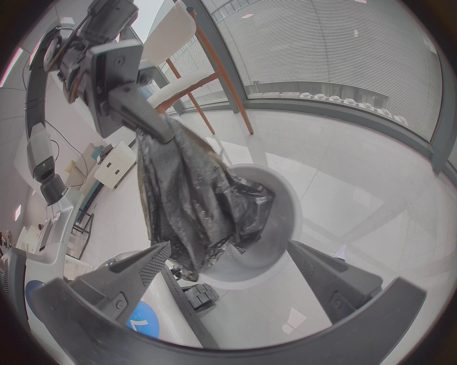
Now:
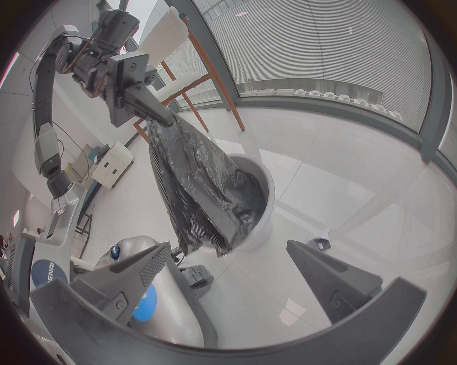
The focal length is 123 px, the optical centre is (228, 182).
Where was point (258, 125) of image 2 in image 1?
[266, 129]
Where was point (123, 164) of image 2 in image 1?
[126, 164]
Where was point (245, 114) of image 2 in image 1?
[252, 116]
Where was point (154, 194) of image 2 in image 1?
hidden
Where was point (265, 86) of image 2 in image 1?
[273, 88]
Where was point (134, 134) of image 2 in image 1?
hidden
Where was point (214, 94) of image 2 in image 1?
[221, 96]
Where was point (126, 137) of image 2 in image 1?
[130, 137]
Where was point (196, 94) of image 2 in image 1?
[201, 96]
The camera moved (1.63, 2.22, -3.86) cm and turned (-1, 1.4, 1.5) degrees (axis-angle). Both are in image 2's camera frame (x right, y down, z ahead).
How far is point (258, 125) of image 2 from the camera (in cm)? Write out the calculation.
Match in image 1: (266, 129)
Lens distortion: too large to triangulate
Estimated depth ≈ 70.8 cm
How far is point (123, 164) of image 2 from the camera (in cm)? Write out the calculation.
Match in image 1: (126, 164)
Lens distortion: too large to triangulate
Estimated depth ≈ 139.4 cm
